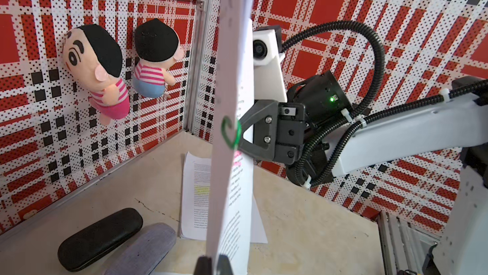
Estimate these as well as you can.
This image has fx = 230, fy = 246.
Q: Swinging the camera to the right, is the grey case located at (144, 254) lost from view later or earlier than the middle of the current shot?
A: Earlier.
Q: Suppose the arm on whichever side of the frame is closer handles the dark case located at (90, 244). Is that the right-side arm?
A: No.
